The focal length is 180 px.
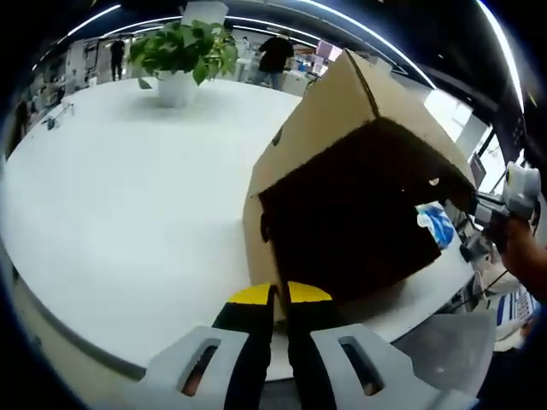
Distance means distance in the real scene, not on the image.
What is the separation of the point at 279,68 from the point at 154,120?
8.531 feet

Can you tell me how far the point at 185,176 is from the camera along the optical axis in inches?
10.87

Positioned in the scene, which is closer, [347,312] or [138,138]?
[347,312]

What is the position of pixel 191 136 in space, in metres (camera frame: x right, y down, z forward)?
(-0.205, -0.156, 0.362)

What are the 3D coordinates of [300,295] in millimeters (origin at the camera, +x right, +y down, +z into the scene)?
(11, 52, 92)

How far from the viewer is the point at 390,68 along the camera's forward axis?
3.96m

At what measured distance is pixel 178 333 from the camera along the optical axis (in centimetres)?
12.7

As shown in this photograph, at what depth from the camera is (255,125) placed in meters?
0.48

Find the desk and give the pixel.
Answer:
(120, 196)

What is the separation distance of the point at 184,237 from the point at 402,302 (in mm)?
366

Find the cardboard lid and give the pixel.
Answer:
(342, 111)

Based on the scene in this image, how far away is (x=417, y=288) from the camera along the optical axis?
258mm

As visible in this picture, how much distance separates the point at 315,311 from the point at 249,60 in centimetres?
337.3

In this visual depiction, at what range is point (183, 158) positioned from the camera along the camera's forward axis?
0.30m

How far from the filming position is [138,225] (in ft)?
0.62

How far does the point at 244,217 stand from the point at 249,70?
10.392 ft

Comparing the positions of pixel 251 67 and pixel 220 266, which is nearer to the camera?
pixel 220 266

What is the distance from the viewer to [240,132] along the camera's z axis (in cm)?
42.9

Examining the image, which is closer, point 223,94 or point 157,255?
point 157,255
